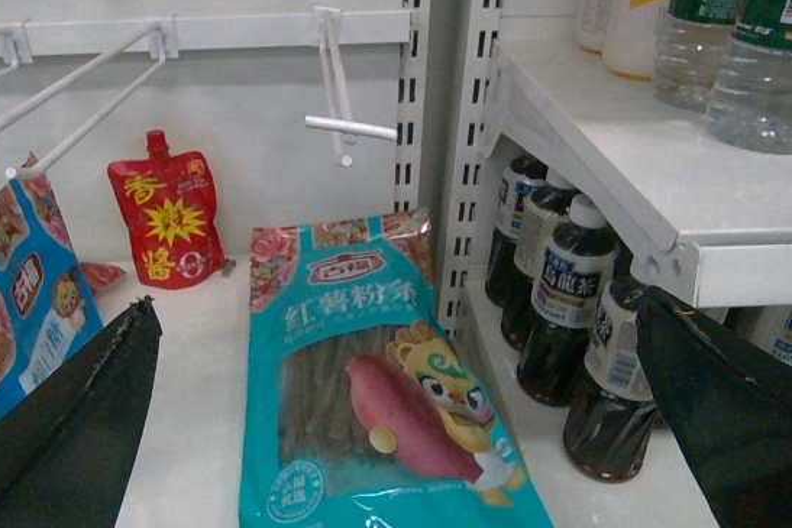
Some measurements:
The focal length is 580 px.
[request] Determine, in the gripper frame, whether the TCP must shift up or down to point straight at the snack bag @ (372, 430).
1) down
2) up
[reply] 1
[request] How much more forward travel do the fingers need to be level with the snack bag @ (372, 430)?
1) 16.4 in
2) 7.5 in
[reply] 2
